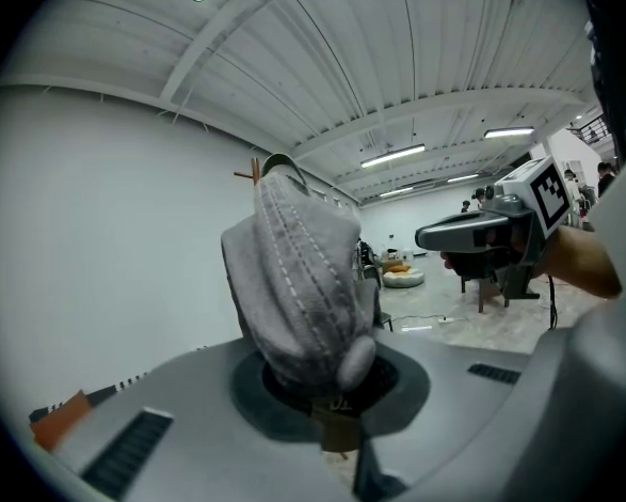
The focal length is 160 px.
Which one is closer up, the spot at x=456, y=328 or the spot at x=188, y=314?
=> the spot at x=188, y=314
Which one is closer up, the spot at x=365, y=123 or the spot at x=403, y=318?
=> the spot at x=365, y=123
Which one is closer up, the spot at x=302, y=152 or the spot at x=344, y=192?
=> the spot at x=302, y=152
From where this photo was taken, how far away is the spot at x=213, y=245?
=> 1.21 metres
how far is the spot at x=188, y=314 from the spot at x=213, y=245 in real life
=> 0.57 metres
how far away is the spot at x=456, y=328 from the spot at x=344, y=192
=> 3.69 metres
